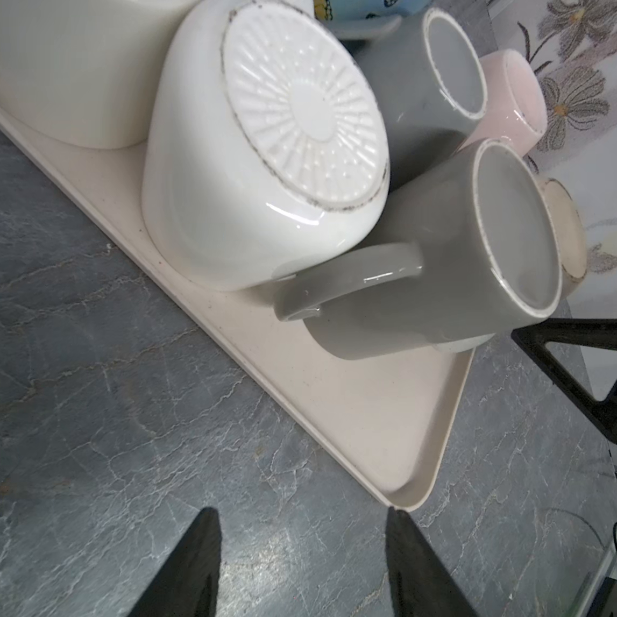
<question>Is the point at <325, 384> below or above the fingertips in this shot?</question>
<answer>above</answer>
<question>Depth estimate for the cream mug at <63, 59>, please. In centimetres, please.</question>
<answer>about 12.5 cm</answer>
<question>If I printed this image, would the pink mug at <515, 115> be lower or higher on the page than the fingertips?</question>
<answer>higher</answer>
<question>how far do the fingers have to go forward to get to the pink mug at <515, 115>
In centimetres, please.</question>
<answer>about 16.8 cm</answer>
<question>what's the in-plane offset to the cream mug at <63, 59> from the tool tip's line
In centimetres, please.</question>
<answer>8.3 cm to the left; 10.7 cm up</answer>
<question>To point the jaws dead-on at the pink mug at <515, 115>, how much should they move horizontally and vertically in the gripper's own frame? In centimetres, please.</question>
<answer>12.1 cm to the right; 9.2 cm up</answer>
